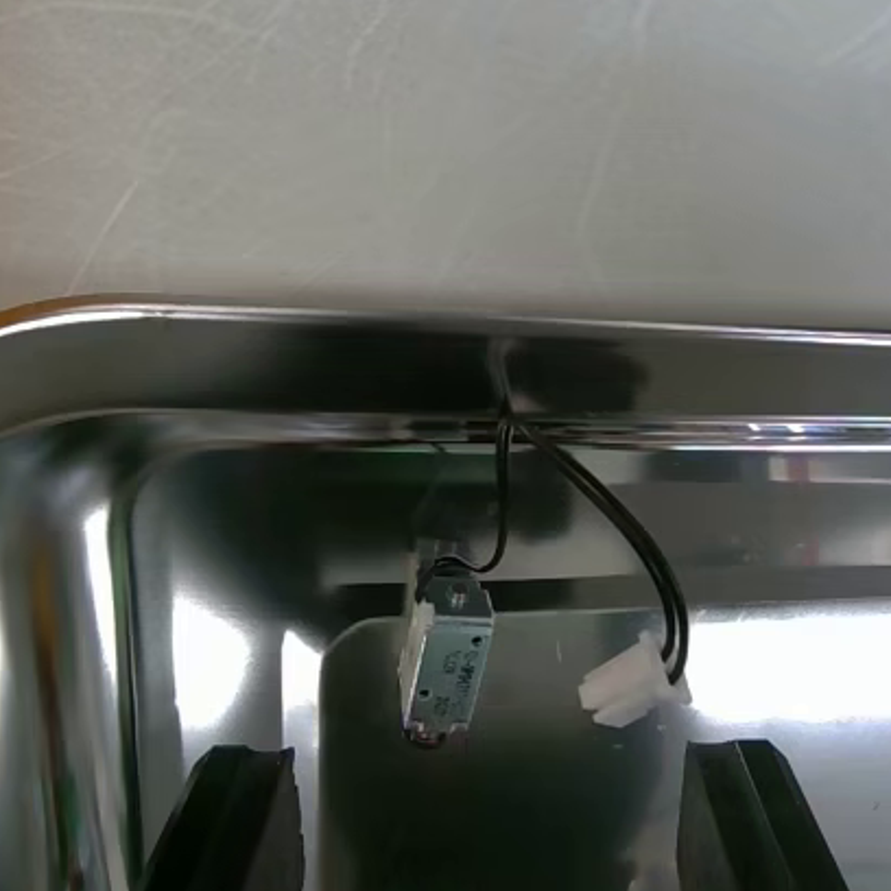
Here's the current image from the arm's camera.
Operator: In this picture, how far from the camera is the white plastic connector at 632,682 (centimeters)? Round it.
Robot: 15 centimetres
